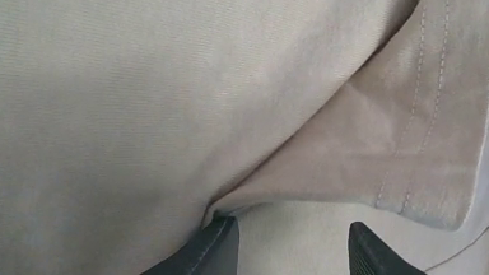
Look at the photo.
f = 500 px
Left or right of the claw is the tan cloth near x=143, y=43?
left
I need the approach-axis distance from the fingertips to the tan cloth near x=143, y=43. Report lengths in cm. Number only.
1.5
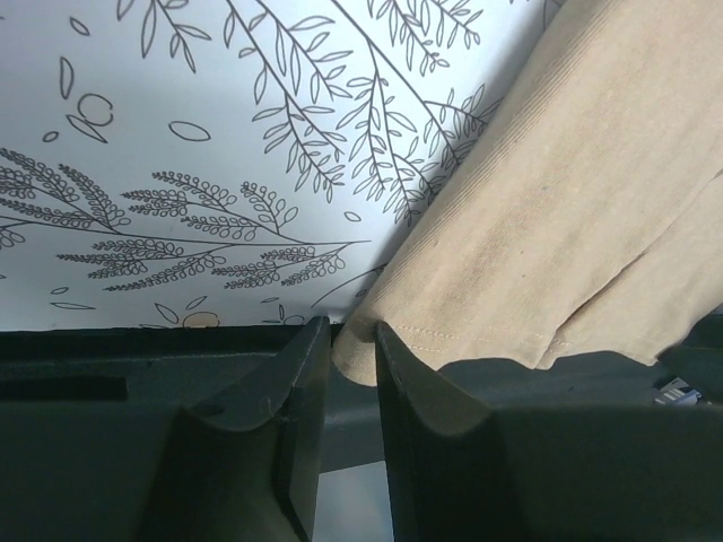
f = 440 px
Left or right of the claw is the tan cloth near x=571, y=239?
right
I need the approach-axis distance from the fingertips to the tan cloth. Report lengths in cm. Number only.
2.7
